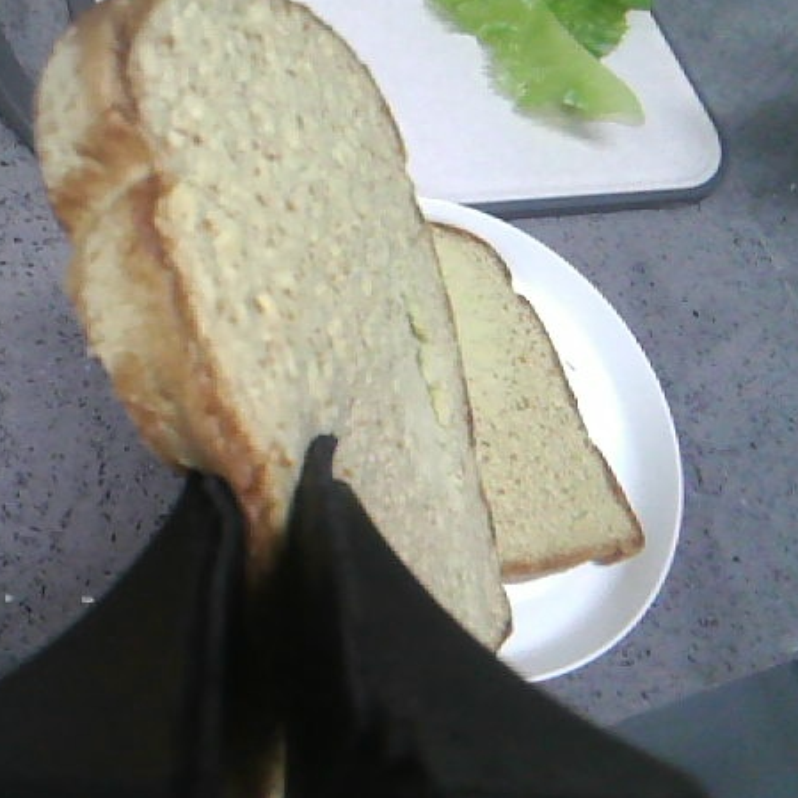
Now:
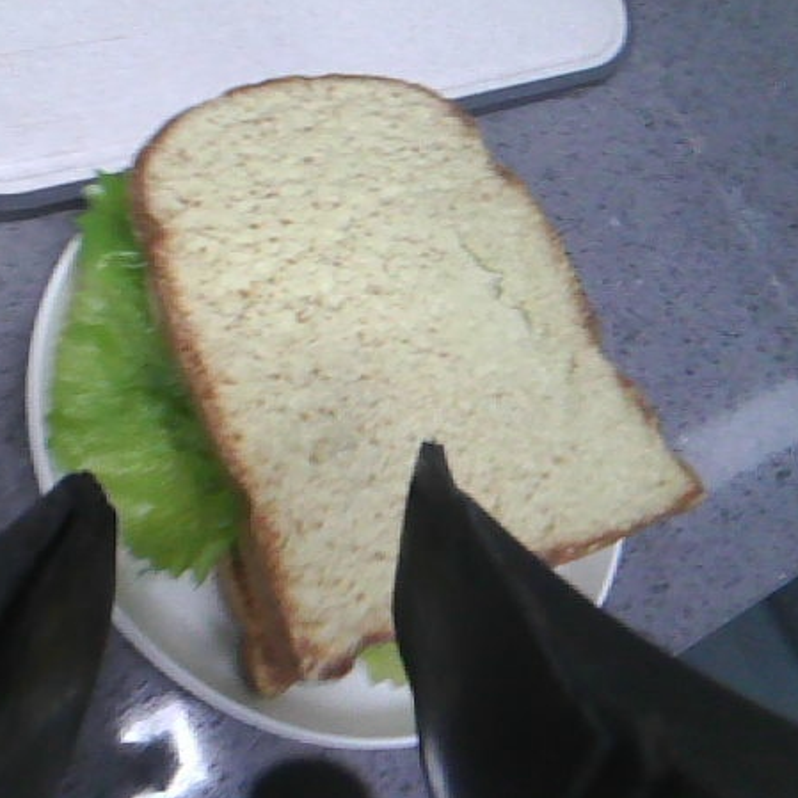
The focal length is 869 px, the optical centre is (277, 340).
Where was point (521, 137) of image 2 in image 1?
[617, 236]
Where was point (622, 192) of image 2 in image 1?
[705, 291]
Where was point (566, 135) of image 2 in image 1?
[657, 239]
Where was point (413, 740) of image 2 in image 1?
hidden
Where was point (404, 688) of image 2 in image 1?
hidden
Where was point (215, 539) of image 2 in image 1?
hidden
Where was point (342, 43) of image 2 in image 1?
[472, 144]
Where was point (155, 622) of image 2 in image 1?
hidden
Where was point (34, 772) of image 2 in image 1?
on the gripper
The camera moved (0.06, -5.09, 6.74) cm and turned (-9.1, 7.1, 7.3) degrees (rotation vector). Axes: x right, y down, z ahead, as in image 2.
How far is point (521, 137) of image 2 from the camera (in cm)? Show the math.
In image 1: (617, 236)
Lens distortion: small
With the camera's turn undone = (617, 236) rotated by (9.1, -7.1, -7.3) degrees = (483, 63)
Shift in y = 63 - 137 = -74 px
Pixels from centre = 63 - 340 = -277 px
Depth = (focal length * move down - pixels from centre * move ahead) / shift = (869 * (-5.09) - (-277) * 6.74) / (-74) = (-4423.21 - (-1866.98)) / (-74) = -2556.23 / (-74) = 34.5 cm
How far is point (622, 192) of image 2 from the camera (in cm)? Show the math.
In image 1: (705, 291)
Lens distortion: small
With the camera's turn undone = (705, 291) rotated by (9.1, -7.1, -7.3) degrees = (570, 110)
Shift in y = 110 - 192 = -82 px
Pixels from centre = 110 - 340 = -230 px
Depth = (focal length * move down - pixels from centre * move ahead) / shift = (869 * (-5.09) - (-230) * 6.74) / (-82) = (-4423.21 - (-1550.2)) / (-82) = -2873.01 / (-82) = 35.0 cm
